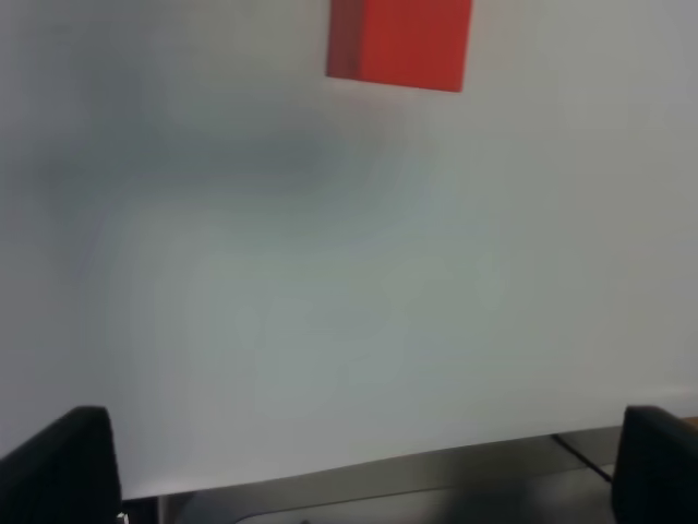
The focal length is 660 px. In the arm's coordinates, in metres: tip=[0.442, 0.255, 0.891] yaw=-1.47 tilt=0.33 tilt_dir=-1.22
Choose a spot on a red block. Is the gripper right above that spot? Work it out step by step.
Red block: pixel (398, 43)
Spot straight below the gripper: (244, 235)
Error right in the image ≈ 0.048 m
Error up in the image ≈ 0.068 m
Image right, in the arm's axes = (cos(yaw), sin(yaw)) = (cos(-1.47), sin(-1.47)) = (0.101, -0.995)
Image up, in the arm's axes = (-sin(yaw), cos(yaw)) = (0.995, 0.101)
Move = error right * image right + error up * image up = 0.048 * (0.101, -0.995) + 0.068 * (0.995, 0.101) = (0.073, -0.041) m
Goal = tip + move = (0.442, 0.255) + (0.073, -0.041) = (0.515, 0.214) m
Length of the move = sqrt(0.073^2 + (-0.041)^2) = 0.084 m
Lined up (within 0.02 m)? 0.084 >= 0.02, so no
